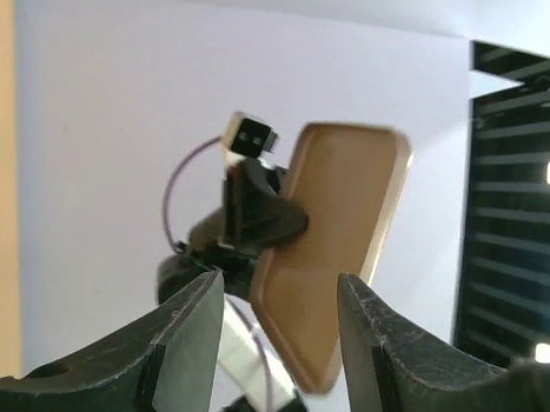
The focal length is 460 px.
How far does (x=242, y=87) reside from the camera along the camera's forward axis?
930 mm

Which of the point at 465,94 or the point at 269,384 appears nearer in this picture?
the point at 269,384

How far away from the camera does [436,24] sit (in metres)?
0.96

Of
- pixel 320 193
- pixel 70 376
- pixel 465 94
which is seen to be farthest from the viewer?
pixel 465 94

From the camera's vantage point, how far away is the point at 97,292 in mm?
883

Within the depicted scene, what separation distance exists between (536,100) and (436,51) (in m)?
1.91

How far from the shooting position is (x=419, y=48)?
3.384 ft

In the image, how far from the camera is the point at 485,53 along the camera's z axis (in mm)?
2611

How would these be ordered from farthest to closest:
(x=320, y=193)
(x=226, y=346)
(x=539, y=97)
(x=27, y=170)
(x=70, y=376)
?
(x=539, y=97) → (x=27, y=170) → (x=226, y=346) → (x=320, y=193) → (x=70, y=376)

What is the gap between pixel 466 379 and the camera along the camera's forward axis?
0.127 feet

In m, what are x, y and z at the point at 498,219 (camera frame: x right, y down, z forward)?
(1.438, 0.087, 2.881)

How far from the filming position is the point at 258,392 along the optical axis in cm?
58.9

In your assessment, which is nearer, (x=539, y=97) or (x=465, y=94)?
(x=465, y=94)

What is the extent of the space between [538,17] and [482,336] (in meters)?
2.53

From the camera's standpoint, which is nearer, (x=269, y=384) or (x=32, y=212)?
(x=269, y=384)

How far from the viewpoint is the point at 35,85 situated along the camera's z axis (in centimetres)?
84.2

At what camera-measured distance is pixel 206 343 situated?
0.404 ft

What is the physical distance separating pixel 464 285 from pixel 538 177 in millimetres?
949

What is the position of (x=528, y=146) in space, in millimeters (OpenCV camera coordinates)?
(1512, -355, 2684)

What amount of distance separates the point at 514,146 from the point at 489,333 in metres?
1.21

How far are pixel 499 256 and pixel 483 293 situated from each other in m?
0.30

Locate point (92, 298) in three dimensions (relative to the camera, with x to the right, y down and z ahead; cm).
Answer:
(-34.6, 17.6, 88.2)

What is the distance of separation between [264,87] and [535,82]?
2.27 meters
